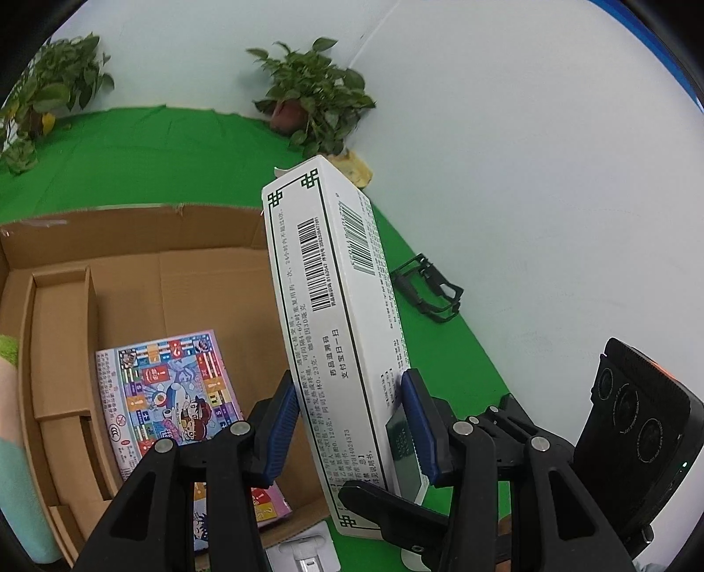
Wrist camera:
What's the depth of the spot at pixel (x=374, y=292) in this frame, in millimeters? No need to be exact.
121

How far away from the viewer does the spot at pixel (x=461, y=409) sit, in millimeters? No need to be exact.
433

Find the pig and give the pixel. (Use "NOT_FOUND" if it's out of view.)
NOT_FOUND

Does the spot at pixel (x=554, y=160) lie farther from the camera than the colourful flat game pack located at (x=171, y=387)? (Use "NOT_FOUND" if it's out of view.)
Yes.

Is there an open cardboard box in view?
Yes.

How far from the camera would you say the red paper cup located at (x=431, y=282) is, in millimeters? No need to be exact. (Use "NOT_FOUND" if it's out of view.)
NOT_FOUND

